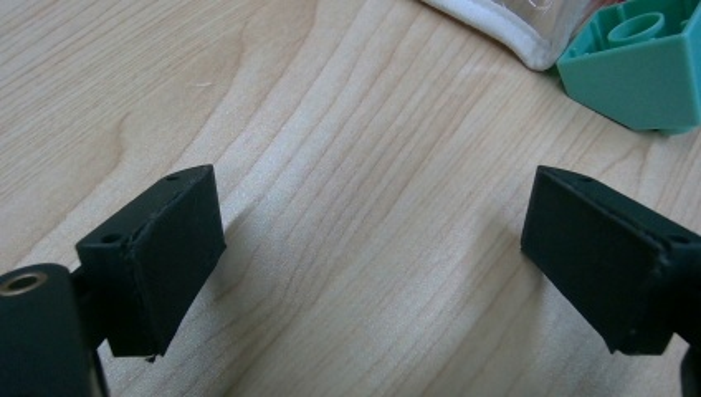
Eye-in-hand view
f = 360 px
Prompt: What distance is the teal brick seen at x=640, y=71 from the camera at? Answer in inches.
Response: I'd estimate 4.0 in.

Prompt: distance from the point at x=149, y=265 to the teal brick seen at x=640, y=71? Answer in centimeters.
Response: Straight line: 13.2 cm.

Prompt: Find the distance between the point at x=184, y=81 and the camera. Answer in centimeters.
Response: It's 12.1 cm away.

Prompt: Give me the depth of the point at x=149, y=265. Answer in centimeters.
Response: 6.1 cm, roughly.

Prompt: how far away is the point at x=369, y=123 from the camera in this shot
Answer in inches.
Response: Estimated at 4.6 in.

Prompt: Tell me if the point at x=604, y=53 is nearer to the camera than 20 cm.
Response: yep

